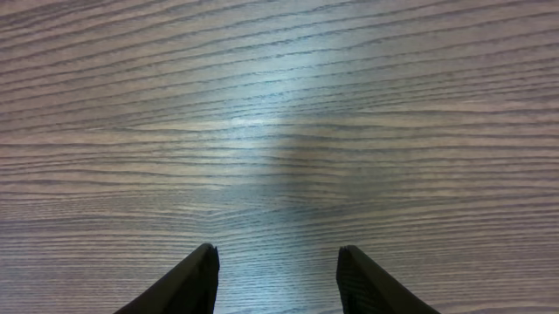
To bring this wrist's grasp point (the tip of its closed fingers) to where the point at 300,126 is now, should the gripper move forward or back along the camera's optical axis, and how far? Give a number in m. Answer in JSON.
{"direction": "forward", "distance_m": 0.122}

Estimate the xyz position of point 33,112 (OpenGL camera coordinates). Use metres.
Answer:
(-0.196, 0.035, -0.226)

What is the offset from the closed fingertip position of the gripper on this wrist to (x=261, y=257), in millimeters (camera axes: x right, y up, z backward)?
(-13, -50, -141)

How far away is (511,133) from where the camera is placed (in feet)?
0.688

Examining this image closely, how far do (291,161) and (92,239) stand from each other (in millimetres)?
184

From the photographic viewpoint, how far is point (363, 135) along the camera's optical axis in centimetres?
21.6

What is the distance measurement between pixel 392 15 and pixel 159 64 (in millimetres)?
176

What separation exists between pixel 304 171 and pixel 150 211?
0.131 m

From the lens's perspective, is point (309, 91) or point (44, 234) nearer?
point (309, 91)

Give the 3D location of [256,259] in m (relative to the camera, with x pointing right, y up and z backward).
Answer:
(-0.017, -0.087, -0.236)

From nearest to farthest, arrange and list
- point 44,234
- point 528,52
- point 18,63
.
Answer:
point 528,52 < point 18,63 < point 44,234

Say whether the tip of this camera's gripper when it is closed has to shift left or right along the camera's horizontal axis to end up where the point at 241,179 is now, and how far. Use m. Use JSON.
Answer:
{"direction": "left", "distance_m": 0.028}

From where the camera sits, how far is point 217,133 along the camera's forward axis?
0.221m

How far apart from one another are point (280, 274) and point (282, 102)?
5.58 inches

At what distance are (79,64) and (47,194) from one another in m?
0.113

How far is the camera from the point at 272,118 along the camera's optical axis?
21.7cm

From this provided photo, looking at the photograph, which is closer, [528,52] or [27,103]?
[528,52]

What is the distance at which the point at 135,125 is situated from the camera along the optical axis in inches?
8.80

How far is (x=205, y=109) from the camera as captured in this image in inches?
8.61

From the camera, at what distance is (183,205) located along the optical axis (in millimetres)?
232

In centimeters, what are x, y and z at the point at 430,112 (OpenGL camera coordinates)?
(11.4, 3.2, -21.1)

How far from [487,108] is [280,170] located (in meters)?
0.161

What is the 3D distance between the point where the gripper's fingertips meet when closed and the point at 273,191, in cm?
13.2

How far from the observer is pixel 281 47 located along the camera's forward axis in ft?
0.685

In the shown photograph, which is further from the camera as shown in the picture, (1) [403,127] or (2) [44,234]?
(2) [44,234]

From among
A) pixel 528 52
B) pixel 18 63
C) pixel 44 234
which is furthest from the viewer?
pixel 44 234

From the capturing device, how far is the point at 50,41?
0.217m
